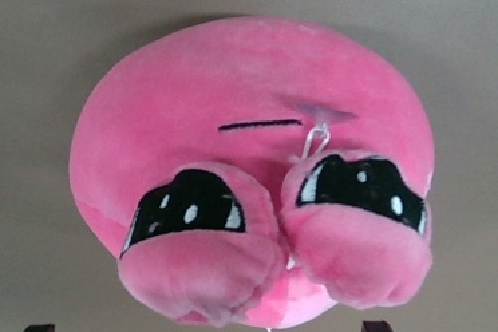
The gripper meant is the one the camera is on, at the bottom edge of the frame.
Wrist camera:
> Do we move right or left to line up with the toy near column 255, row 166?
Right!
> up or down in the picture so the gripper points at the toy near column 255, row 166
It's up.
> How far away along the pointing direction is the toy near column 255, row 166 from the gripper fingertips? No need to be exact.
Something like 4 cm.
